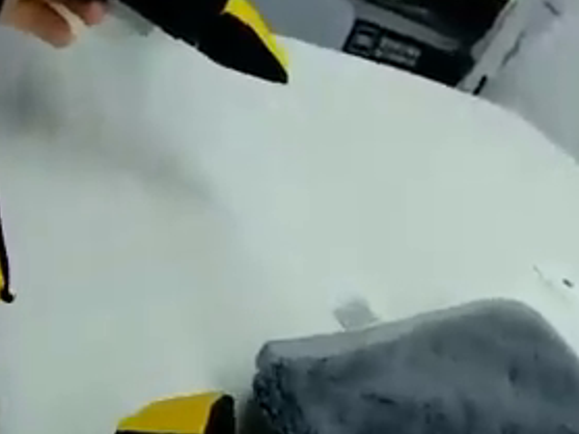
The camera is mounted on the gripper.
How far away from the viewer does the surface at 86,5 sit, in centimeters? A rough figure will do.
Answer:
Approximately 18 centimeters.
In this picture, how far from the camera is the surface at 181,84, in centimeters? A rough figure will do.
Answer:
Approximately 34 centimeters.
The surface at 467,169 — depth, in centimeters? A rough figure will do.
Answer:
Approximately 43 centimeters.
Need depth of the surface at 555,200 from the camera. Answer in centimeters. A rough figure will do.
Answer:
Approximately 48 centimeters.
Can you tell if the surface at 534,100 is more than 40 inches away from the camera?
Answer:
Yes.
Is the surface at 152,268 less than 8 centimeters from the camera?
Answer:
No.
